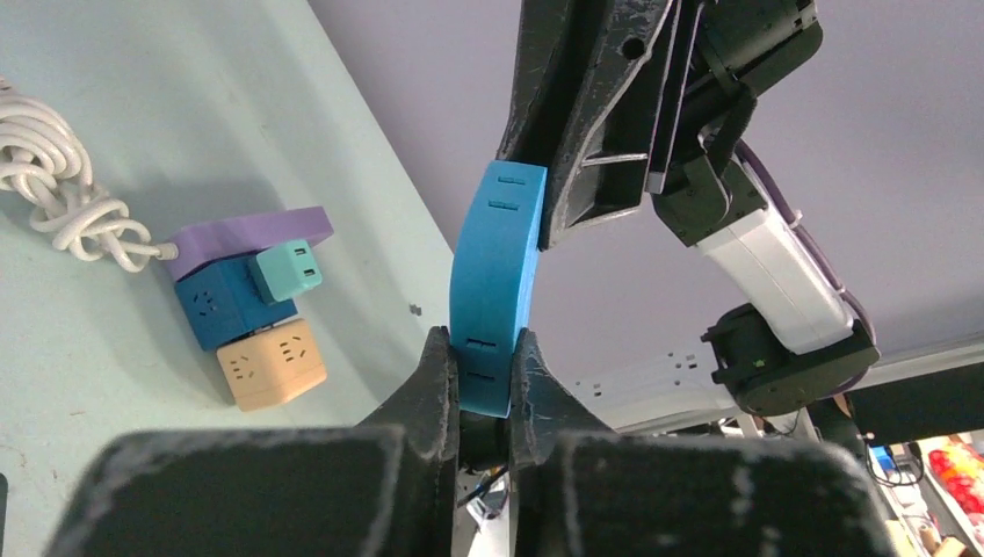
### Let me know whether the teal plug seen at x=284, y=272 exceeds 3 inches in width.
no

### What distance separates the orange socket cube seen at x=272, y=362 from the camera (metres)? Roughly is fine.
About 0.38 metres from the camera.

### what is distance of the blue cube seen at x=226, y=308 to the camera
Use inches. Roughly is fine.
Looks like 15 inches.

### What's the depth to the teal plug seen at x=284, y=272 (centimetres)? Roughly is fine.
39 centimetres from the camera.

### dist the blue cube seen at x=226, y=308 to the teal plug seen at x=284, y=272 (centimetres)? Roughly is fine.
5 centimetres or so.

